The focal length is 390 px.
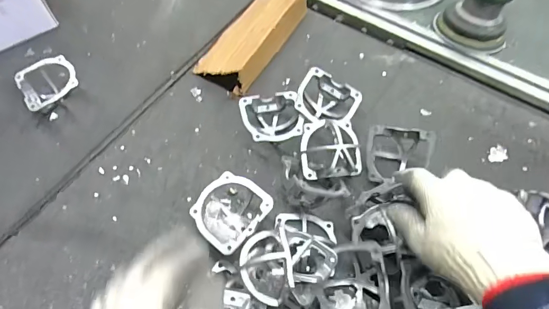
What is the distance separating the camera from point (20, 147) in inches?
22.03

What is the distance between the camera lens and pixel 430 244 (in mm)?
359

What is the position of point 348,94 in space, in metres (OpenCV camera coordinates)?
(0.106, -0.085, 0.557)

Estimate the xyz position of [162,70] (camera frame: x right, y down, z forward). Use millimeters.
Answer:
(-181, -136, 628)

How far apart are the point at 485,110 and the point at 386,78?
0.151 metres

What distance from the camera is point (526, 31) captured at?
0.651 m

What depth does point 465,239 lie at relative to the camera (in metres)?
0.339

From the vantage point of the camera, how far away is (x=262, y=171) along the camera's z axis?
536 mm

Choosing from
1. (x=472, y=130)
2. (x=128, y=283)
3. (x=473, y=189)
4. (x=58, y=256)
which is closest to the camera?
(x=128, y=283)

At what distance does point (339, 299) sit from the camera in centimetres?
43.0

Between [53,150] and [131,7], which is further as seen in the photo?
[131,7]

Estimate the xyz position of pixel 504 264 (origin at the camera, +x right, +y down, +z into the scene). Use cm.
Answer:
(18.7, 9.0, 31.5)

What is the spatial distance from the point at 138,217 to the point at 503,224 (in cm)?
41.6

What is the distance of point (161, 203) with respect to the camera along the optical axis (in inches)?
20.30

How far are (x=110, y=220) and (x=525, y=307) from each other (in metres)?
0.457

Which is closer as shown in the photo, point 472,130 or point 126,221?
point 126,221

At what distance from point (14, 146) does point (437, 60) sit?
657 mm

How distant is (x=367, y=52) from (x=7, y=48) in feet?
1.984

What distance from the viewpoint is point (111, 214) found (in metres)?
0.512

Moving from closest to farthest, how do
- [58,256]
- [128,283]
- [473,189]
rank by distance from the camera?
[128,283] < [473,189] < [58,256]

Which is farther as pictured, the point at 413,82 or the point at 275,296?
the point at 413,82

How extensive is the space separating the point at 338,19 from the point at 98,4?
1.458 ft

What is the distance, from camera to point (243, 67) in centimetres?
57.1
